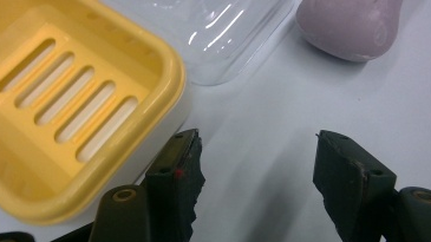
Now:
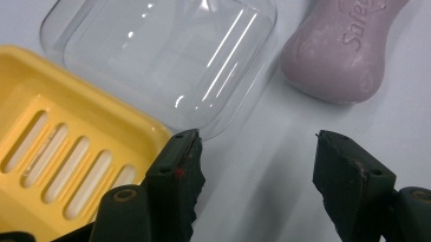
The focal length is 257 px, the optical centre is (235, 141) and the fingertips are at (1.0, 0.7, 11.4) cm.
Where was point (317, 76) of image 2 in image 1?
[333, 23]
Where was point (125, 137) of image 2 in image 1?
[133, 68]
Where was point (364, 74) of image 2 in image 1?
[379, 26]
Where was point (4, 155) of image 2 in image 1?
[2, 75]
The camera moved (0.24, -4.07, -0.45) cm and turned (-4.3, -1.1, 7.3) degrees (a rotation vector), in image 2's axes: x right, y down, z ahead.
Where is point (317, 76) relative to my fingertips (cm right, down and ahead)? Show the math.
In image 1: (333, 23)
Lens distortion: small
With the camera's turn undone = (333, 23) rotated by (4.3, 1.1, -7.3) degrees = (325, -15)
Shift in y = -15 - 76 = -91 px
Pixels from centre = -15 - 141 = -156 px
Depth = (focal length * move down - pixels from centre * move ahead) / shift = (257 * (-4.07) - (-156) * (-0.45)) / (-91) = (-1045.99 - 70.2) / (-91) = -1116.19 / (-91) = 12.3 cm
Right of the camera = (x - centre x) * depth / focal length = (317 - 235) * 12.3 / 257 = 3.9 cm
Down from the camera = (y - centre y) * depth / focal length = (76 - 141) * 12.3 / 257 = -3.1 cm
Offset = (right, down, depth) - fingertips = (3.9, -3.1, 12.3) - (1.0, 0.7, 11.4) = (2.9, -3.8, 0.9) cm
Between the fingers? no
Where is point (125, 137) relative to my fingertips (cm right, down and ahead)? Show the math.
In image 1: (133, 68)
Lens distortion: small
With the camera's turn undone = (133, 68) rotated by (4.3, 1.1, -7.3) degrees = (127, 61)
Shift in y = 61 - 137 = -76 px
Pixels from centre = 61 - 141 = -80 px
Depth = (focal length * move down - pixels from centre * move ahead) / shift = (257 * (-4.07) - (-80) * (-0.45)) / (-76) = (-1045.99 - 36) / (-76) = -1081.99 / (-76) = 14.2 cm
Right of the camera = (x - centre x) * depth / focal length = (125 - 235) * 14.2 / 257 = -6.1 cm
Down from the camera = (y - centre y) * depth / focal length = (137 - 141) * 14.2 / 257 = -0.2 cm
Offset = (right, down, depth) - fingertips = (-6.1, -0.2, 14.2) - (1.0, 0.7, 11.4) = (-7.1, -0.9, 2.8) cm
Between the fingers? no
